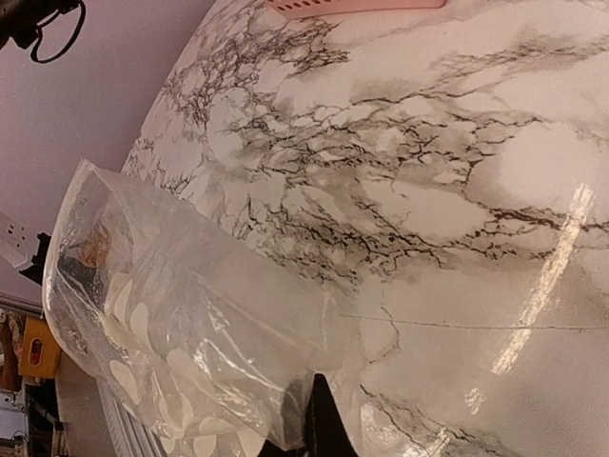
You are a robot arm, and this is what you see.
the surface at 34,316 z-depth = 0.66 meters.
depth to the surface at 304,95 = 0.25 meters.
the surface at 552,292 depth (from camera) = 0.10 meters.
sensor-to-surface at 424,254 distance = 0.15 meters.
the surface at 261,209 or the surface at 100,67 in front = The surface at 261,209.
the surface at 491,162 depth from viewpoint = 0.14 meters.
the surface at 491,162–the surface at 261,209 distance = 0.16 meters.
